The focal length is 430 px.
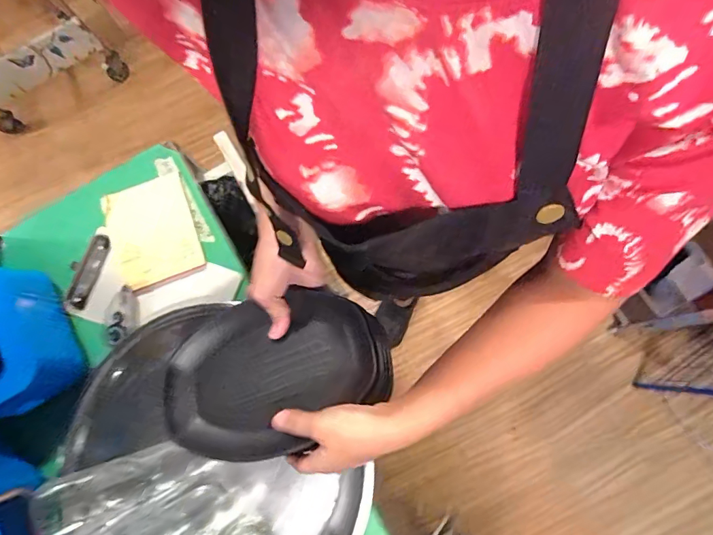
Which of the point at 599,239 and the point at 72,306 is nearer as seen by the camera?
the point at 599,239

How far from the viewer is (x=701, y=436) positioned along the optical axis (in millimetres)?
1192

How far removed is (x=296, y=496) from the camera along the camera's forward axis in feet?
1.815

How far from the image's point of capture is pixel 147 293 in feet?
1.860

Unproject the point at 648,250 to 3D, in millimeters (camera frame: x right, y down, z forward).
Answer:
(187, -11, 271)

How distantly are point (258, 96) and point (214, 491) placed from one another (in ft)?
1.546

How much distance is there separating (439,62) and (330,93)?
0.216ft

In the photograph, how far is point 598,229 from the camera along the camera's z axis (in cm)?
27.2

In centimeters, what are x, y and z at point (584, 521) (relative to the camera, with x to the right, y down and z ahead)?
(66.5, 74.0, 123.9)

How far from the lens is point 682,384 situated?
1214mm

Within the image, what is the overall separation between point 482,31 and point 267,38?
10.9 cm

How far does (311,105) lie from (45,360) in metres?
0.505

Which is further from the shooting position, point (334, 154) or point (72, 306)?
point (72, 306)

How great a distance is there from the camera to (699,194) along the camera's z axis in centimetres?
23.2

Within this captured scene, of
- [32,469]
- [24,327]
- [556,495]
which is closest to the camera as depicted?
[32,469]

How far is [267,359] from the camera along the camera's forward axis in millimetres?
472

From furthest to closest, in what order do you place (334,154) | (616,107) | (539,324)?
1. (539,324)
2. (334,154)
3. (616,107)

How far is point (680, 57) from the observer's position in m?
0.173

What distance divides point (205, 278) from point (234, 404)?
0.602 feet

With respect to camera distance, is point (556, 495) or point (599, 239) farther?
point (556, 495)

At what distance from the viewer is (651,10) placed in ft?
0.542

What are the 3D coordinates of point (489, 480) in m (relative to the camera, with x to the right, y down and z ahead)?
(0.397, 0.633, 1.273)

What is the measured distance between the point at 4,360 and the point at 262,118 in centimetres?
48.4
